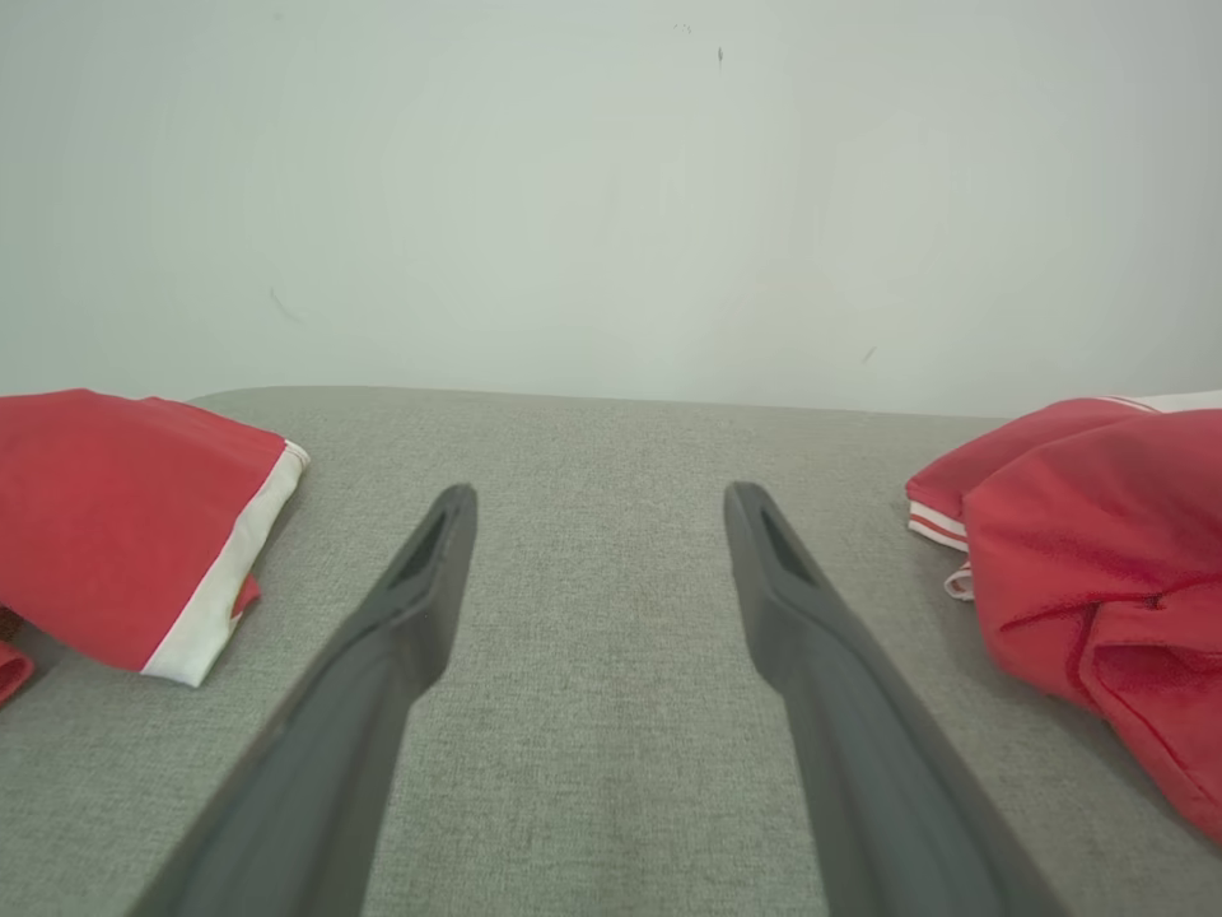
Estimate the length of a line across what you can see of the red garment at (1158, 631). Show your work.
Actual span ≈ 13.1 cm
Edge pixels: (1156, 413), (1161, 789)
Span in the image = √((1161 − 1156)² + (789 − 413)²) = 376 px
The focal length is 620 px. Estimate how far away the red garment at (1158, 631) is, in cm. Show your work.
Distance from the camera = focal length × actual span ÷ span in the image = 620 × 13.1 ÷ 376 = 21.6 cm
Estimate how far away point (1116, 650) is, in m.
0.216
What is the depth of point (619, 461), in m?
0.383
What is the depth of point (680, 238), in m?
0.581
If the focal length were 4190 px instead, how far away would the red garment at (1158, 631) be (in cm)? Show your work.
Distance from the camera = focal length × actual span ÷ span in the image = 4190 × 13.1 ÷ 376 = 146.0 cm
